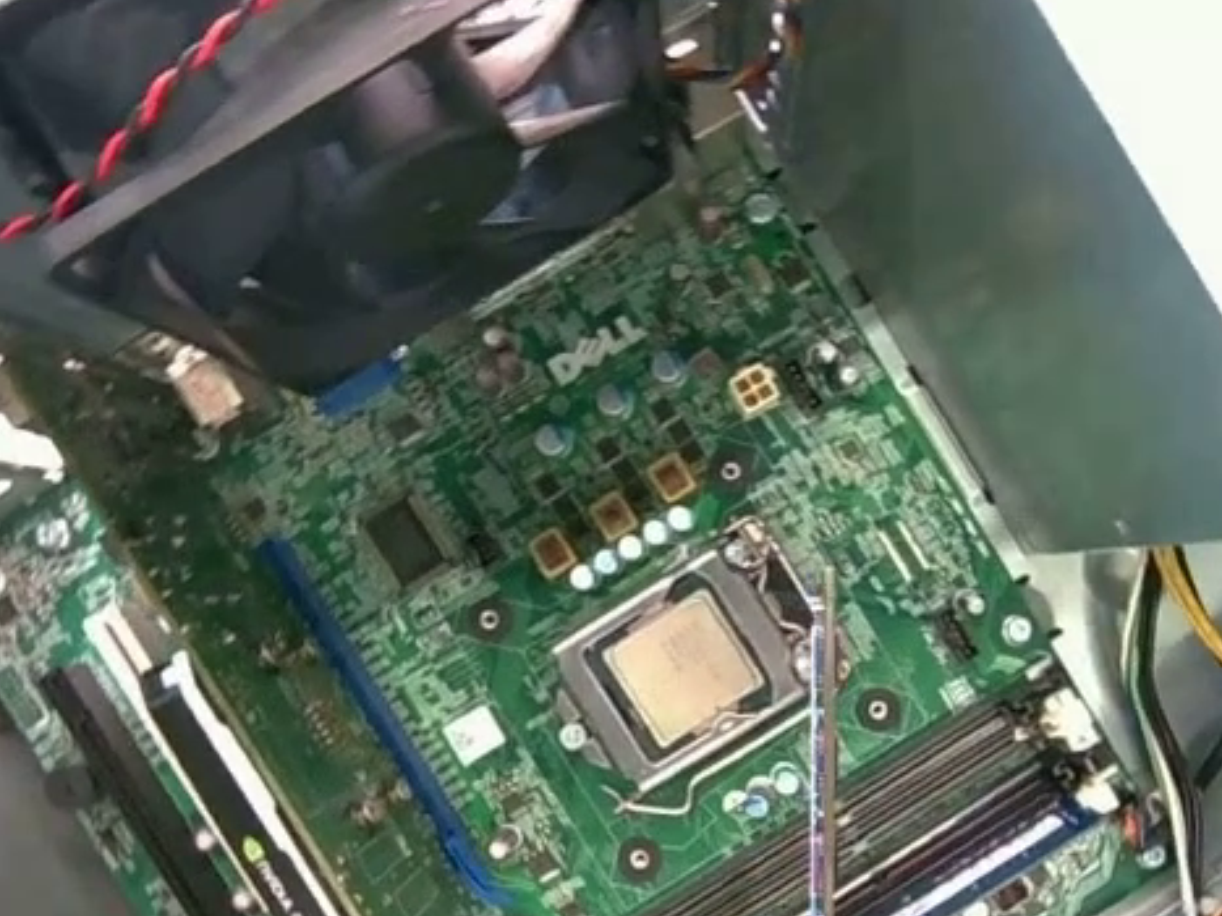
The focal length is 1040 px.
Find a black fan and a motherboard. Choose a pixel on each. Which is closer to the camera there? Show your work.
Black fan: pixel (383, 171), depth: about 16.1 cm
Motherboard: pixel (406, 673), depth: about 27.4 cm
Compare the depths: 16.1 < 27.4
Closer to the camera: black fan
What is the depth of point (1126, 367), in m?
0.17
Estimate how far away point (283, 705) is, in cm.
22.3
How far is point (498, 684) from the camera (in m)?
0.28
